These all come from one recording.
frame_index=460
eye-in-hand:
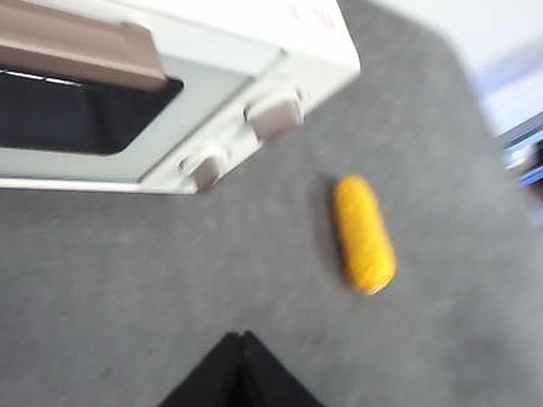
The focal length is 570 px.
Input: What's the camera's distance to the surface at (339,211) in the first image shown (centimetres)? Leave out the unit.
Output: 60.9
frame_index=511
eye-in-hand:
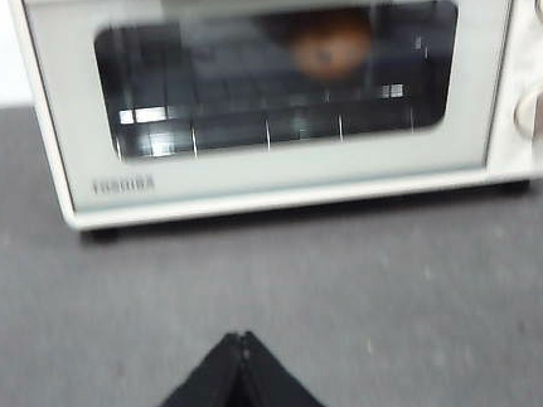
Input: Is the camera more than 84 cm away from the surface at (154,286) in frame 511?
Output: no
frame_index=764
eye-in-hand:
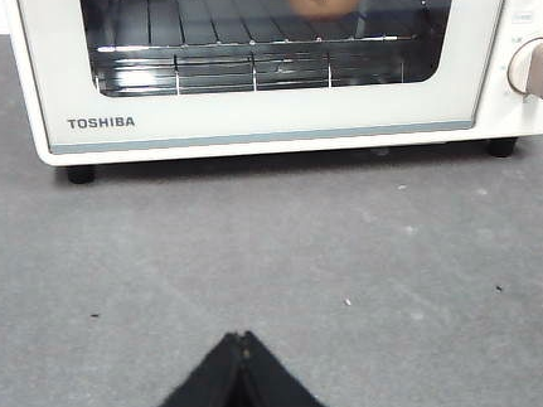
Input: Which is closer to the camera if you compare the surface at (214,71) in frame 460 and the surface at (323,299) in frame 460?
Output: surface at (214,71) in frame 460
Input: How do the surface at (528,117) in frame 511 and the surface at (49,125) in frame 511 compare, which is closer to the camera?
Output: surface at (49,125) in frame 511
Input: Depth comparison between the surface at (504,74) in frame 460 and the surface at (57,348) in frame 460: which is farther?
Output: surface at (504,74) in frame 460
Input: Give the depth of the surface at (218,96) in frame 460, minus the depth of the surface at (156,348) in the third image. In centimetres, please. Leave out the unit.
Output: 6.2
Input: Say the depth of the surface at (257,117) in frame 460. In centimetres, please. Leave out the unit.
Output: 35.9
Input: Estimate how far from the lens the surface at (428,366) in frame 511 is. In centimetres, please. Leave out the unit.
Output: 29.6
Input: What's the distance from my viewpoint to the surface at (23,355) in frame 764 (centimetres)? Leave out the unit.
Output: 26.6
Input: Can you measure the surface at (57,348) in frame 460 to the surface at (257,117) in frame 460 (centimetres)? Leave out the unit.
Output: 19.6
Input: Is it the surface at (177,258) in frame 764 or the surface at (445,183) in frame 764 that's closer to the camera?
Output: surface at (177,258) in frame 764
